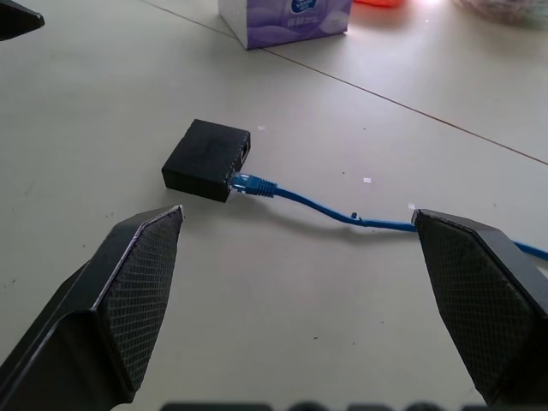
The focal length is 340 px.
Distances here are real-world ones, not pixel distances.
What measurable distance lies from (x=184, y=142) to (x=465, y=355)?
212 mm

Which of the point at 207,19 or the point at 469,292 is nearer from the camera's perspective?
the point at 469,292

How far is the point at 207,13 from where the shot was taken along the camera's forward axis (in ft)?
1.376

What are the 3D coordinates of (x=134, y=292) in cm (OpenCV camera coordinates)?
(-2.7, 1.8, 6.7)

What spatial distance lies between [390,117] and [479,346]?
0.272 meters

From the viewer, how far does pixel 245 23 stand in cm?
34.5

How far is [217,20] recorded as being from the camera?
0.410 meters

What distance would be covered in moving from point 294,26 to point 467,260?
0.365 meters

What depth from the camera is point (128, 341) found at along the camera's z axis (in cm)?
6.5

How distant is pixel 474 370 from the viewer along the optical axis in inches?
2.79

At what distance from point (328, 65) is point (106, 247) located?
1.135 ft

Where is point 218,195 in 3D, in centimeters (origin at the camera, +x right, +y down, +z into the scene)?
(-3.4, -0.7, 23.0)

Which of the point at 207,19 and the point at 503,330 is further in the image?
the point at 207,19

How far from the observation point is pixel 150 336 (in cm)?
7.4

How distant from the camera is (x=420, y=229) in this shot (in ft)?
0.325

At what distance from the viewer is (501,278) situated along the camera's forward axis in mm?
64

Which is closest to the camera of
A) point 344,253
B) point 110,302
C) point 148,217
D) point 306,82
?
point 110,302

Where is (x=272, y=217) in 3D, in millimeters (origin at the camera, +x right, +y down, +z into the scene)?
(2, 9, 228)

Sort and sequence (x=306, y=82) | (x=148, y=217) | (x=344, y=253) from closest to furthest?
(x=148, y=217)
(x=344, y=253)
(x=306, y=82)

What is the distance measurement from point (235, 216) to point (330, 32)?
29.1 centimetres

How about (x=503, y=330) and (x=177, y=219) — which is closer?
(x=503, y=330)

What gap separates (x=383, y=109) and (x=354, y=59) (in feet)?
0.299

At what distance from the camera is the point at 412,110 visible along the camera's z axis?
0.316m
